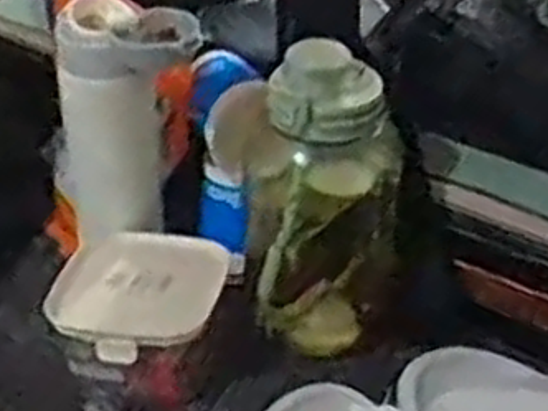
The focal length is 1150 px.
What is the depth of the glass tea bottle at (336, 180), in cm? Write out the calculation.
Endpoints: (362, 59), (301, 356)
True size ≈ 20.3 cm
Size in pixels = sqrt((362 - 301)^2 + (356 - 59)^2) = 303 px
Distance from the camera = focal length * true size / size in pixels = 1150 * 20.3 / 303 = 77.0 cm
